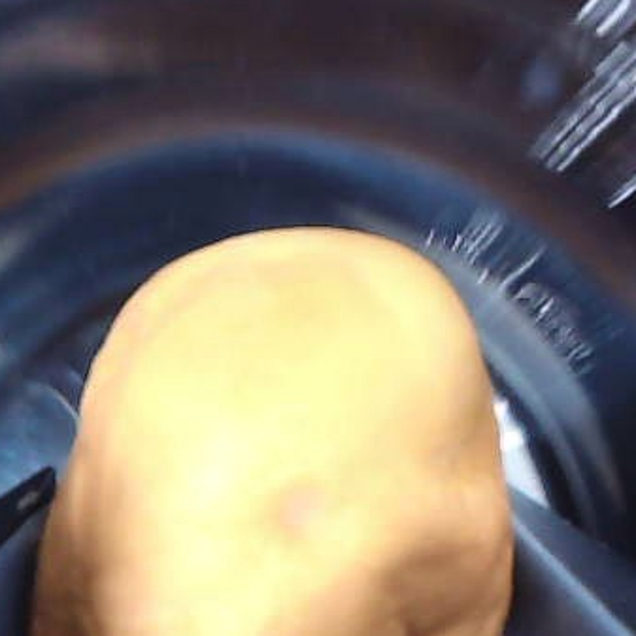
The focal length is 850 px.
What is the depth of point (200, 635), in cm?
8.1
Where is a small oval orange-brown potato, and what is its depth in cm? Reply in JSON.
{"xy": [276, 531], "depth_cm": 8.3}
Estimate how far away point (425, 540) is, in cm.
8.8
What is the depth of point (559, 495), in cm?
16.6
